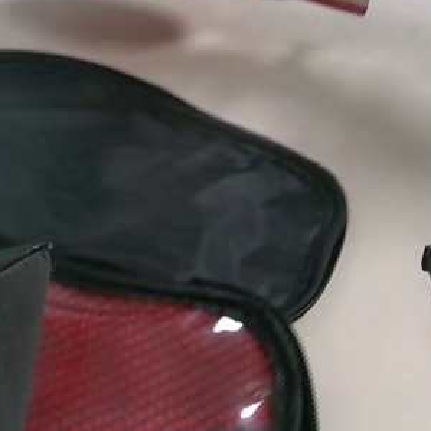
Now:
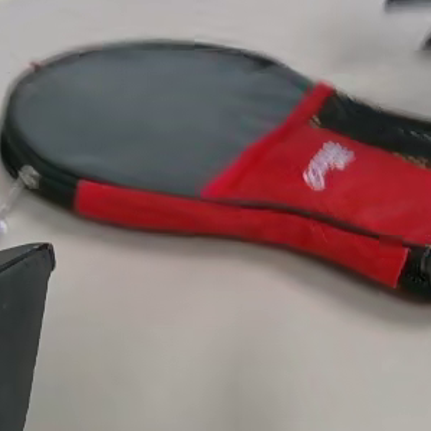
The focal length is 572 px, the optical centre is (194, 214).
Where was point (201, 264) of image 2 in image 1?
hidden
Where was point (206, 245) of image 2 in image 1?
hidden
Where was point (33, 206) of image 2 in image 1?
out of view
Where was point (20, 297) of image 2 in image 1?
on the gripper
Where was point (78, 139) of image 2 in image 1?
out of view
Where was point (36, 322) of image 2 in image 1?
on the gripper
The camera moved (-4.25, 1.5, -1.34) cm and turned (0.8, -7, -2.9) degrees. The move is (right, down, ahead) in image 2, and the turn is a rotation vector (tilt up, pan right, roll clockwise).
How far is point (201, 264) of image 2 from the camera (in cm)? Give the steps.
In image 1: hidden, so can't triangulate
Depth by eye ≈ 25.2 cm
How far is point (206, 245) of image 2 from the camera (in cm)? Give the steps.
In image 1: hidden, so can't triangulate
Depth by eye ≈ 26.0 cm
